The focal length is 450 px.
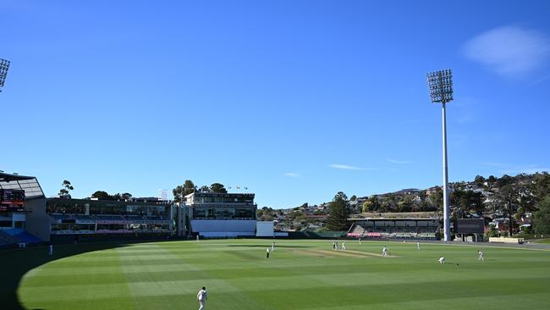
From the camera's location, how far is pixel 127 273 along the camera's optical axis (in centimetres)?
3581

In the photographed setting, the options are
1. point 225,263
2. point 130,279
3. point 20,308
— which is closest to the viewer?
point 20,308

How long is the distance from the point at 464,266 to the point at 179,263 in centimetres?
2724

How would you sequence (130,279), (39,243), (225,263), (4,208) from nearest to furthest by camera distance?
(130,279) < (225,263) < (4,208) < (39,243)

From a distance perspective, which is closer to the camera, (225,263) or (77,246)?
(225,263)

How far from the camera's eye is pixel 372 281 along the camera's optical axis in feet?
103

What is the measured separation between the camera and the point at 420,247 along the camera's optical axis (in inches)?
2891

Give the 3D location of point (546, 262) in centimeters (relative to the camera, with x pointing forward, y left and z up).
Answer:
(4534, -2749, -1093)

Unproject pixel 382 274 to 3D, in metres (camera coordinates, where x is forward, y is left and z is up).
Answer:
(35.12, -8.47, -9.40)

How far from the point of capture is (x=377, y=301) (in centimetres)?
2381

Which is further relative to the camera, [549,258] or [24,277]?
[549,258]

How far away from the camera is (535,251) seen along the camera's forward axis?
211ft

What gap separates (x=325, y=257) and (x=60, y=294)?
102ft

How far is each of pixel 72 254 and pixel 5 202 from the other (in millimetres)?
14638

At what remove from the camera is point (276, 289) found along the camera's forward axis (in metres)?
28.0

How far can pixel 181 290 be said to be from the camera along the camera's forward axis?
27.2 meters

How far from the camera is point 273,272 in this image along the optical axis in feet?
121

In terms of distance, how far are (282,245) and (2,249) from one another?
141 feet

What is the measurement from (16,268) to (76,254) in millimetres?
17058

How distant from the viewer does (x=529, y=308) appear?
21.8 meters

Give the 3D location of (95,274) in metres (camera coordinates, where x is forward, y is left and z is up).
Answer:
(35.16, 14.13, -9.34)

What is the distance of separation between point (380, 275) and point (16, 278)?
26.9m

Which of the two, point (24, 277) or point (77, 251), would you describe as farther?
point (77, 251)
